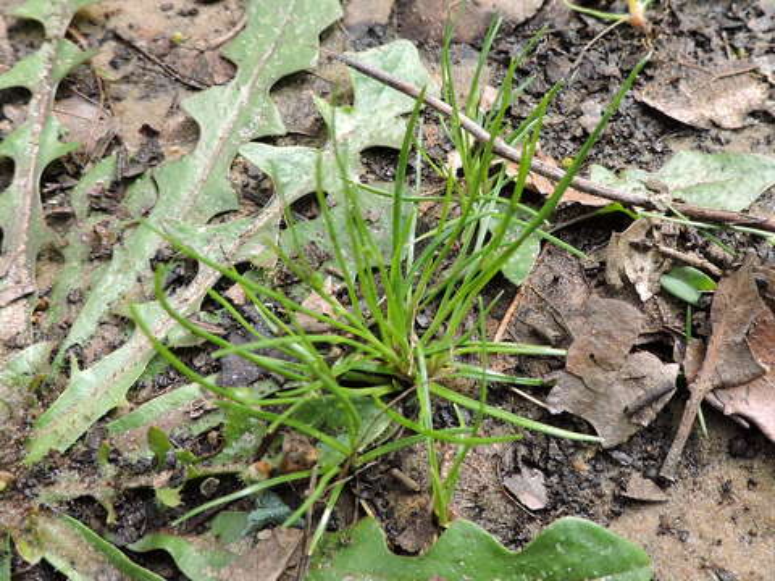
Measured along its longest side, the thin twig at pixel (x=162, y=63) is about 2.6 cm.
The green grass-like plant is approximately 8.9 cm in width.
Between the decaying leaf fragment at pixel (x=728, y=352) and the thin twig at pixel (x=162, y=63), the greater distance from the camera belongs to the thin twig.
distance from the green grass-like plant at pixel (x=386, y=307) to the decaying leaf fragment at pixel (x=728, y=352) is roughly 6.8 cm
